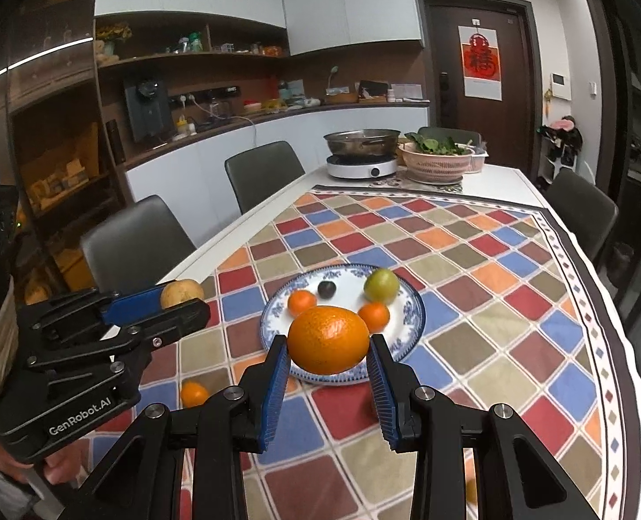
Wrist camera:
- closer: the spot at pixel (263, 393) or the spot at pixel (280, 321): The spot at pixel (263, 393)
- closer one (the spot at pixel (554, 187), the spot at pixel (345, 486)): The spot at pixel (345, 486)
- deeper of the spot at pixel (411, 95) and the spot at pixel (184, 235): The spot at pixel (411, 95)
- straight-line distance the spot at pixel (106, 205) to the spot at pixel (411, 95): 219.1cm
- the spot at pixel (106, 205) z-depth: 107.0cm
